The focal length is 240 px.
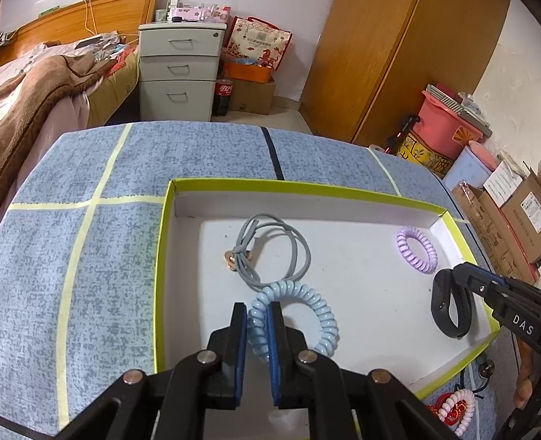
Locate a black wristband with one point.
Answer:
(450,306)

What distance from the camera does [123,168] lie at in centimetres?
17.8

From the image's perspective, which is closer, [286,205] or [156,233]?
[156,233]

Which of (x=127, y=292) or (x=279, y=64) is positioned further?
(x=279, y=64)

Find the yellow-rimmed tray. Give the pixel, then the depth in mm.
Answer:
(163,260), 109 mm

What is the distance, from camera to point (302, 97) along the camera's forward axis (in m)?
1.56

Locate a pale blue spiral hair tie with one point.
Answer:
[294,318]

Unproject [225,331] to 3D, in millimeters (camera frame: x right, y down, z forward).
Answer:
(-18, 45, 90)

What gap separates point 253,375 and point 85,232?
0.14m

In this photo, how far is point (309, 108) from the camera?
146.2 cm

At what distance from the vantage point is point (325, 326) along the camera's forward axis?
12.9 cm

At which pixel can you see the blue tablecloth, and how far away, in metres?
(63, 252), 0.115 metres

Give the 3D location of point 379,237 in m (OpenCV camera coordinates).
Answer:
(0.098, 0.013, 0.199)

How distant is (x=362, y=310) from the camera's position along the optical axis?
147 millimetres

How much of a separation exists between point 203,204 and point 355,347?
0.14 meters

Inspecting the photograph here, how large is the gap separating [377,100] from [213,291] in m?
1.01

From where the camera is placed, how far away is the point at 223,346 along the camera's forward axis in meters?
0.08

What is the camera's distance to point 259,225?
6.70 inches

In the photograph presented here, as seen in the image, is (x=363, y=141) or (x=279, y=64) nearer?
(x=363, y=141)

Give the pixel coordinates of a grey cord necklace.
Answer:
(270, 248)

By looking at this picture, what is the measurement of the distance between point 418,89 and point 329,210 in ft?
3.31

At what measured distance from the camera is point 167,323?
0.321ft
